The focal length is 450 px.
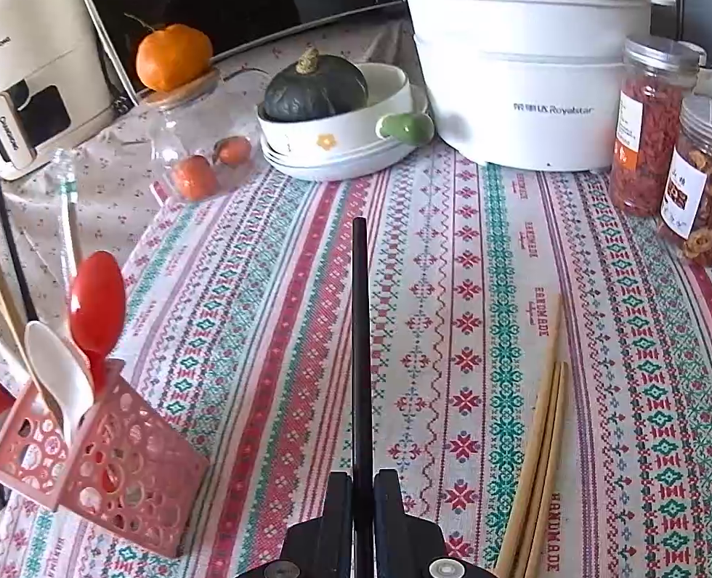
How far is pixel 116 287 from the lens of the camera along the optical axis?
15.5cm

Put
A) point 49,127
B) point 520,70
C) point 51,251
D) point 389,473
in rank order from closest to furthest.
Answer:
point 389,473 → point 520,70 → point 49,127 → point 51,251

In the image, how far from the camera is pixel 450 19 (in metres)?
0.30

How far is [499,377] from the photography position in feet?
0.80

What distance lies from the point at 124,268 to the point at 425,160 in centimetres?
31.7

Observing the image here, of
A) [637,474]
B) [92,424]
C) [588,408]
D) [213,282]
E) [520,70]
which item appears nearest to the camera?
[92,424]

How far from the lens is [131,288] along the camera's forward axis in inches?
15.21

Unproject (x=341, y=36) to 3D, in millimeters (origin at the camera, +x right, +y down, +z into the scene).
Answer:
(-21, -363, 566)

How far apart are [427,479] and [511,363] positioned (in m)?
0.09

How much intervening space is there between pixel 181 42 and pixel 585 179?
402 millimetres

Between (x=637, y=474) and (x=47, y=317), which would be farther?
(x=47, y=317)

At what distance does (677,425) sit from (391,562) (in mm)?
211

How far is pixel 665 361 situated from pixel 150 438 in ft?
0.97

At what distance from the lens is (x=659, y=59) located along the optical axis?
225mm

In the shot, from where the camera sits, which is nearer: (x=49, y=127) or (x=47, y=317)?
(x=49, y=127)

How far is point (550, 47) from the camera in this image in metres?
0.27

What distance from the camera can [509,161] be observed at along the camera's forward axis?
1.202 ft

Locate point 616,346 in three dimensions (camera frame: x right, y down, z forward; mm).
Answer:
(159, 29, 240)

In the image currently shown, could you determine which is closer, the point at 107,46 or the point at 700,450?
the point at 700,450

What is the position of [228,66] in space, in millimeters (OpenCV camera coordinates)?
(-167, -305, 532)

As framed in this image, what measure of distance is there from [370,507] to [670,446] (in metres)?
0.19

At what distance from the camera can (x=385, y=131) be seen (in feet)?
1.22

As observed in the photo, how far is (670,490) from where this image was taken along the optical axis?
17.0 centimetres
